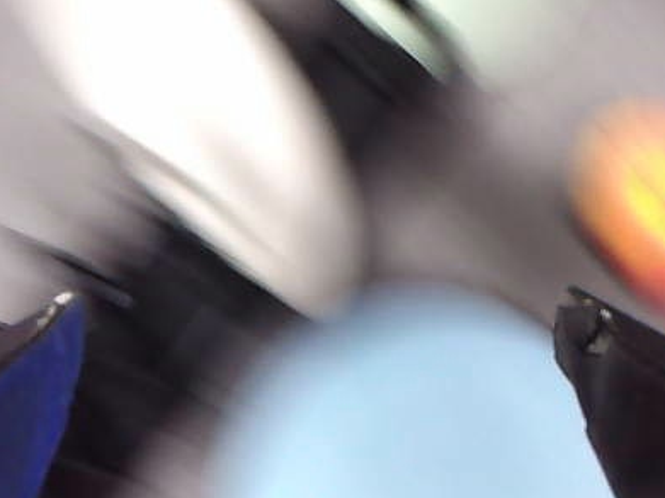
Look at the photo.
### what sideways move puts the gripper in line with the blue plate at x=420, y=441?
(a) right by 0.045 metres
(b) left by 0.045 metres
(a)

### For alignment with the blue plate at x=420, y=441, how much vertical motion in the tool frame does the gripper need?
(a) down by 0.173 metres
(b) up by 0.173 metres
(a)

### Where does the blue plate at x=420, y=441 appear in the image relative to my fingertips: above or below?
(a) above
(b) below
(b)

